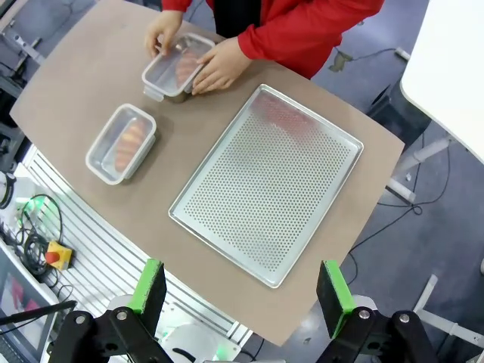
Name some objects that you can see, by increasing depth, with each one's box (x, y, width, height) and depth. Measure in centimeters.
1. perforated metal tray: [169, 85, 194, 203], 62.8 cm
2. white table: [394, 0, 90, 348], 65.8 cm
3. white table: [15, 146, 238, 215], 76.4 cm
4. black trash bin: [367, 79, 64, 72], 116.1 cm

